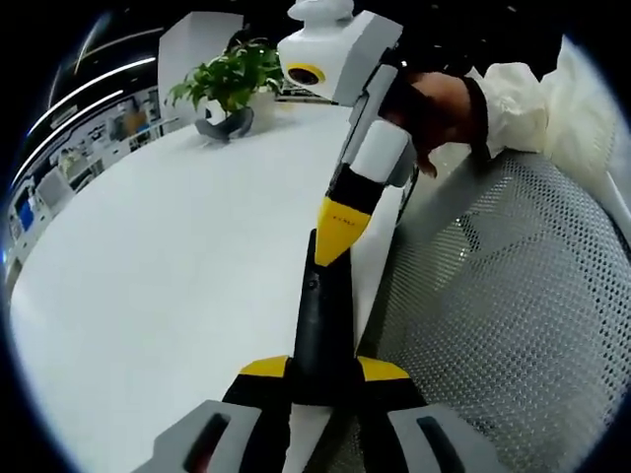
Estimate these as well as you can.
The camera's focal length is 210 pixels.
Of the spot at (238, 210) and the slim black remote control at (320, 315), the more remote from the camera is the spot at (238, 210).
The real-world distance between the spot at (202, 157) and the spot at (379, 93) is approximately 45 cm.
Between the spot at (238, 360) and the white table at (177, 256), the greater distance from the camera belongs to the white table at (177, 256).
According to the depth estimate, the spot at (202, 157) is 38 cm from the camera.
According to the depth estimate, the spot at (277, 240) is 20 cm from the camera.
